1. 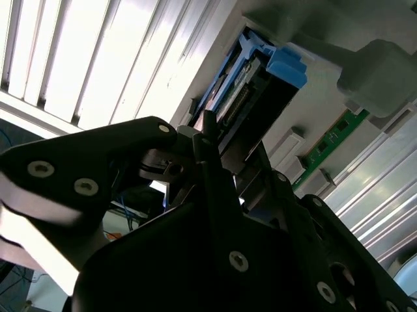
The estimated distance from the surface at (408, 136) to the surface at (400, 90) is 22 centimeters.
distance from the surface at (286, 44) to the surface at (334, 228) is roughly 19 centimeters
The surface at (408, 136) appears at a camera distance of 29 centimeters.
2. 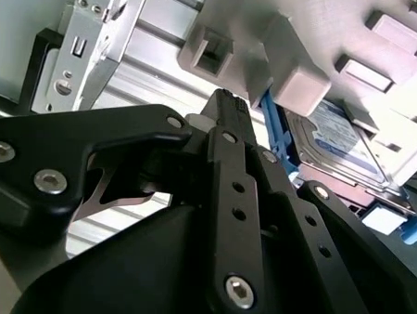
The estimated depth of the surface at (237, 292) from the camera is 7 centimeters.
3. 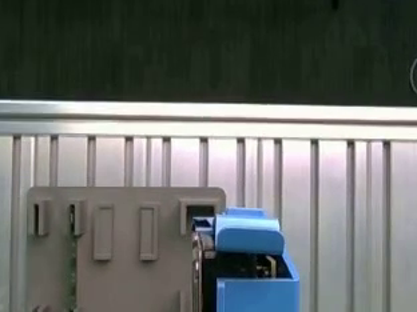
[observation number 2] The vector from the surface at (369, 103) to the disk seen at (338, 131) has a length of 9 centimeters.
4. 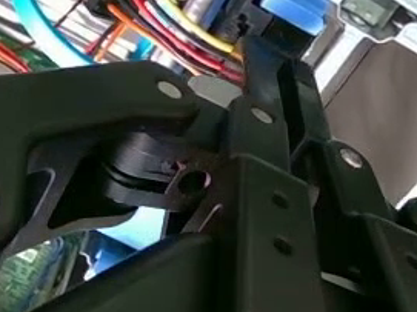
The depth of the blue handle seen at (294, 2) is 15 centimeters.
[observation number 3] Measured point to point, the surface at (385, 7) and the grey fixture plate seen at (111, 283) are 120 centimeters apart.
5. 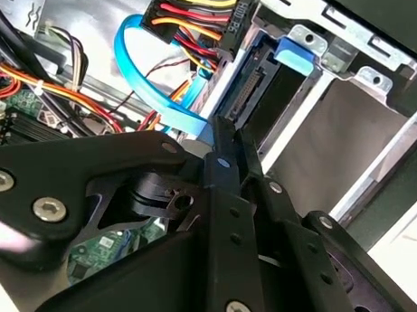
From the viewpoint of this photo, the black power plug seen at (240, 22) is 12 centimeters away.
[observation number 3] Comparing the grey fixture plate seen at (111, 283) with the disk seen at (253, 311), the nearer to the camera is the disk.
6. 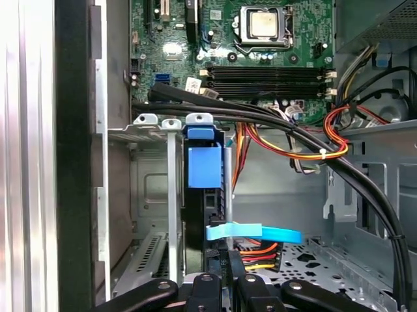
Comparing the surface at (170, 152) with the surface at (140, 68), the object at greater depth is the surface at (140, 68).
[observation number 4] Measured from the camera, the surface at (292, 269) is 8 centimeters away.
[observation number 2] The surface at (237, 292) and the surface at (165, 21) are 32 centimeters apart.
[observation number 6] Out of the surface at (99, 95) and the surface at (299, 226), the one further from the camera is the surface at (299, 226).
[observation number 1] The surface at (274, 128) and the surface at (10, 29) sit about 29 centimeters from each other.
